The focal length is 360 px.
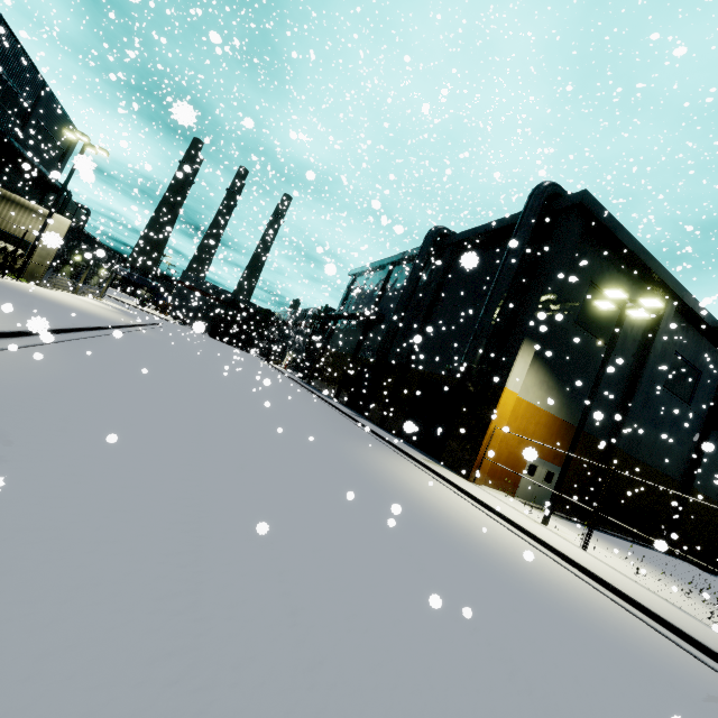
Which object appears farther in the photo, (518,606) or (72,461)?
(518,606)

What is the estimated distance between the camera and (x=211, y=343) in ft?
155

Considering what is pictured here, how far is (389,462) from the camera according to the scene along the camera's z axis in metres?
15.0

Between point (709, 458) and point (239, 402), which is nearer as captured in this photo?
point (239, 402)

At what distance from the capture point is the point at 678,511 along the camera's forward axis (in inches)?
1019

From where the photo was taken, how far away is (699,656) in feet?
24.0

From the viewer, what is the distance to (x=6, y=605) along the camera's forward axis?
8.25ft

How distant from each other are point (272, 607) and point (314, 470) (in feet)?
18.2

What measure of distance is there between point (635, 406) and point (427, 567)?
2261 centimetres

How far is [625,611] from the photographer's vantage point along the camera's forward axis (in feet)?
27.7

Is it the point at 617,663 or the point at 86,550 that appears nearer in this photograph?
the point at 86,550

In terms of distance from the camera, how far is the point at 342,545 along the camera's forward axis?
5.61m

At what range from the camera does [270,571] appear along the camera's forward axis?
417 centimetres

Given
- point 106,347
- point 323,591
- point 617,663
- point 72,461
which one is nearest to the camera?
point 323,591

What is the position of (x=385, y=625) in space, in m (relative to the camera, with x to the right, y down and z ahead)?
(0.30, 3.02, 4.07)

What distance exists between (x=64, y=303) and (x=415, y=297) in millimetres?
23704

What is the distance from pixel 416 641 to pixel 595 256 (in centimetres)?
2237

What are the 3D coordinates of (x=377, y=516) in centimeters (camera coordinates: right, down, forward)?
(40, 337, 768)

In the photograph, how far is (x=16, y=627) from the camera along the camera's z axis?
2398mm

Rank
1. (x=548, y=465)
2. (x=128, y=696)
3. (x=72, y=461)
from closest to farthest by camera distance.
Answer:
(x=128, y=696) → (x=72, y=461) → (x=548, y=465)

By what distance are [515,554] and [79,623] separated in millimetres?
9560

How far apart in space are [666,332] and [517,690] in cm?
2752

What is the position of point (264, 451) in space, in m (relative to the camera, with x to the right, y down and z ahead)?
(-2.35, 2.29, 8.90)
